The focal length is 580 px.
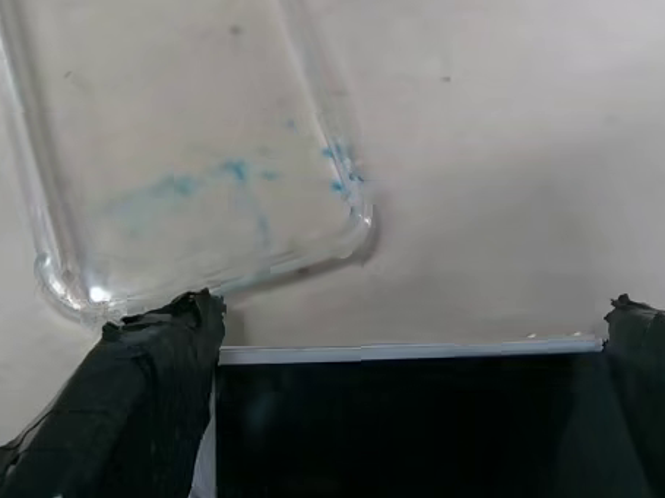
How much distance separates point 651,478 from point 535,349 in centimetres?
3.1

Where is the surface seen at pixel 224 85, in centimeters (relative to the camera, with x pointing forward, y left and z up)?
(12.1, 2.2, 3.4)

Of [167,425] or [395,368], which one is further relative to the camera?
[395,368]

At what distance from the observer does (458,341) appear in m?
0.112

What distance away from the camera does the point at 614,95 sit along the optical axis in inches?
5.32

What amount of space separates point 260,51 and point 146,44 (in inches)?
0.91

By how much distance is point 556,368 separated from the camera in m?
0.103

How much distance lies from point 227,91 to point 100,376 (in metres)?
0.072

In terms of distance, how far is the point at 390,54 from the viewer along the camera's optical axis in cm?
13.0

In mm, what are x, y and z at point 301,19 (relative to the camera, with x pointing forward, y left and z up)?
(128, 7, 50)

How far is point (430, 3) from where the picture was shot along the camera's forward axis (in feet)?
0.442

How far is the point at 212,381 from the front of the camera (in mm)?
95

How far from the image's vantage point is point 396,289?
115 millimetres

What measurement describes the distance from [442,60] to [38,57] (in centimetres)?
8.4

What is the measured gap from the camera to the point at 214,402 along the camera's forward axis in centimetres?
9.5

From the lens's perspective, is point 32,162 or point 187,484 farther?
point 32,162

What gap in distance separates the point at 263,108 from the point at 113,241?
1.58 inches

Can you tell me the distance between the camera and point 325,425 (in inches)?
3.77

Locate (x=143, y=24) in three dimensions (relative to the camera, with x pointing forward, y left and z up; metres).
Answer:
(0.122, 0.039, 0.046)
